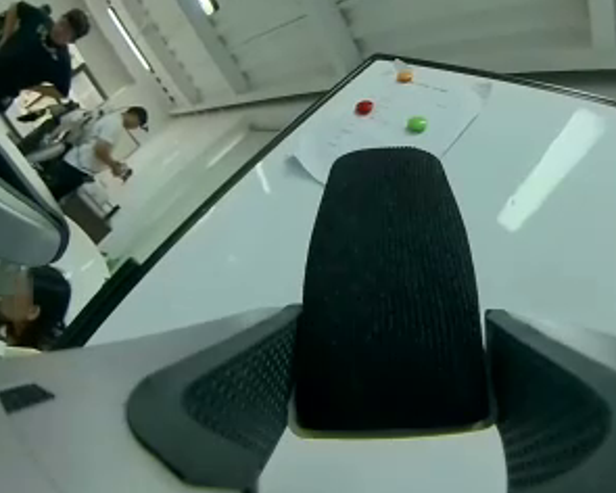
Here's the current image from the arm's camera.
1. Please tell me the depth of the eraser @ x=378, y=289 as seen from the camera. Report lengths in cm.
10.3
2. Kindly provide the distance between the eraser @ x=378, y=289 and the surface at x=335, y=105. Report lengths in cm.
47.3
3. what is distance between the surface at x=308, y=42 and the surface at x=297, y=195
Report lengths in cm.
236.8
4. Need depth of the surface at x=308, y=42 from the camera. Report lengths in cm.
221.3
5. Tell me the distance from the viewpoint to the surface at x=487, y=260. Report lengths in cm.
27.8
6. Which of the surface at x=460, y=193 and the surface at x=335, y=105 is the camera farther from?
surface at x=335, y=105
